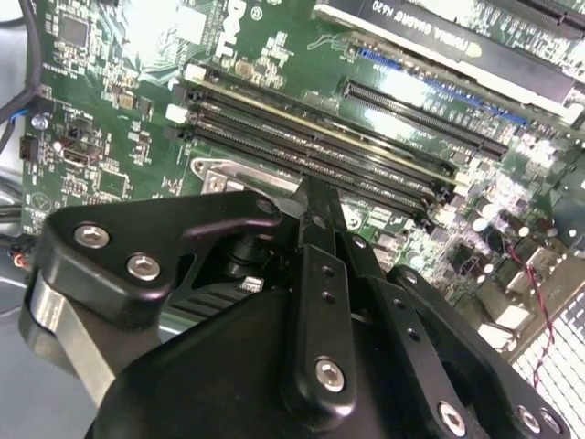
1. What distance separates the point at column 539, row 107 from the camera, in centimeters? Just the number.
11.7
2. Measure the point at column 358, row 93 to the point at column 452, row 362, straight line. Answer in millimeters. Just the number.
127
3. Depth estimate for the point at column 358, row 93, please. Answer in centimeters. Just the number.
17.6
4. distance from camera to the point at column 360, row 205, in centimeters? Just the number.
21.2
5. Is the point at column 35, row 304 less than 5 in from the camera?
Yes.
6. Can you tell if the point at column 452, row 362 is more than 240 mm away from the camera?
No.
